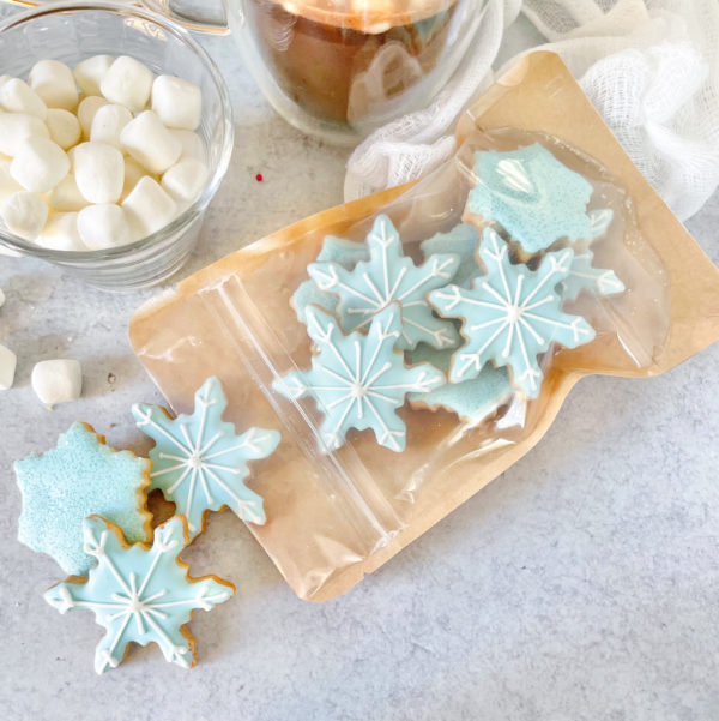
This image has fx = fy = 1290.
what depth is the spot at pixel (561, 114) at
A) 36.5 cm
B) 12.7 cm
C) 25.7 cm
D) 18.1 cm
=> A) 36.5 cm
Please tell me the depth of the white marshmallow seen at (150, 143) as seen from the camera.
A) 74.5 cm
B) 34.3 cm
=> B) 34.3 cm
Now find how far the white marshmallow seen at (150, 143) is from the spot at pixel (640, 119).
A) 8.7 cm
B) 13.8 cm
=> B) 13.8 cm
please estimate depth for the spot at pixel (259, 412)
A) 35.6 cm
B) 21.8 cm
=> A) 35.6 cm
